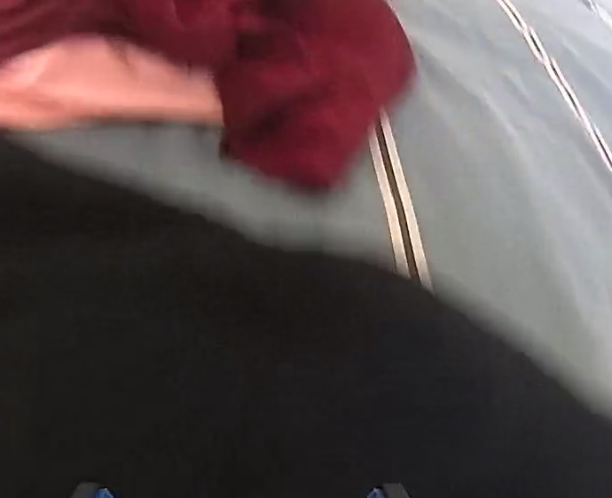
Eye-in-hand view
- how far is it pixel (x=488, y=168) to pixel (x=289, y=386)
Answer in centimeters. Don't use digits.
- Eighteen centimetres
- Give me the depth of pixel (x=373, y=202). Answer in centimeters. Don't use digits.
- Twenty-seven centimetres
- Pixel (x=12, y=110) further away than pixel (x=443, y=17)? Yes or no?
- No
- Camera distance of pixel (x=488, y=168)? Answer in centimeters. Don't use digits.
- Thirty centimetres
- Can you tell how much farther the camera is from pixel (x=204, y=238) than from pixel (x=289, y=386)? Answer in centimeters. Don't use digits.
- Four centimetres
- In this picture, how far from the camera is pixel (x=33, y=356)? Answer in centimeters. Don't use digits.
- Nineteen centimetres
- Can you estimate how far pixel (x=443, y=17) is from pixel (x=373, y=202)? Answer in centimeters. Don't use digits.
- Twenty-six centimetres
